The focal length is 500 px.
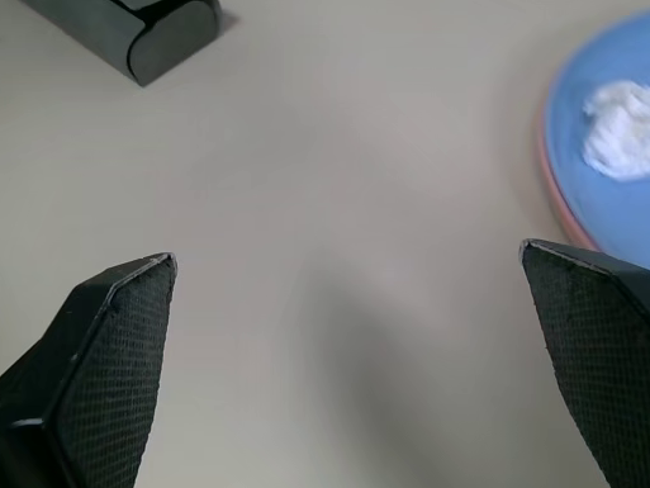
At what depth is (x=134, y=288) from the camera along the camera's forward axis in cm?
7.7

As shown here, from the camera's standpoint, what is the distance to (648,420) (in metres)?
0.067

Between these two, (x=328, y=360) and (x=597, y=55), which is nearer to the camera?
(x=328, y=360)

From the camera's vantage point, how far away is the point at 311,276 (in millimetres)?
198

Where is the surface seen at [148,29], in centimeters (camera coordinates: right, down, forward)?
(-8.9, -10.8, 24.6)

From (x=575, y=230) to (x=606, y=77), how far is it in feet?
0.322

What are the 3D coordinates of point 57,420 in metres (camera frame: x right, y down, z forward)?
(-0.030, 0.020, 0.054)

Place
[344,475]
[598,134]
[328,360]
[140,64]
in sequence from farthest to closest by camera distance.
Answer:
1. [140,64]
2. [598,134]
3. [328,360]
4. [344,475]

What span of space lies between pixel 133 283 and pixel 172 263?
0.071 ft

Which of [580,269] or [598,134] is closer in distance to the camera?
[580,269]

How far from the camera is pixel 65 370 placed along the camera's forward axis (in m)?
0.058

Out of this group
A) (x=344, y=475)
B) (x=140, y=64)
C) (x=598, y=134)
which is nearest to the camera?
(x=344, y=475)

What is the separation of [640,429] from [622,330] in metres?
0.013

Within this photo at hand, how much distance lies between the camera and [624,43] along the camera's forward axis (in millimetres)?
242

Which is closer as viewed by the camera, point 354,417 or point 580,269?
point 580,269

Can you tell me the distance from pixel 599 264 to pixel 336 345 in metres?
0.113

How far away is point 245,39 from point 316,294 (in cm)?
17.1

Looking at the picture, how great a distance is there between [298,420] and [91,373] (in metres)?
0.110

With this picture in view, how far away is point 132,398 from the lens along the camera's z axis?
0.239 ft

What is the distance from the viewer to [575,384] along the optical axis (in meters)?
0.083

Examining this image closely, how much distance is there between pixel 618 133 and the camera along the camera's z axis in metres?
0.208

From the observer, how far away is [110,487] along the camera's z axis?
0.213 feet

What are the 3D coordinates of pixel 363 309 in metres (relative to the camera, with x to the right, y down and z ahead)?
(0.014, 0.024, 0.188)
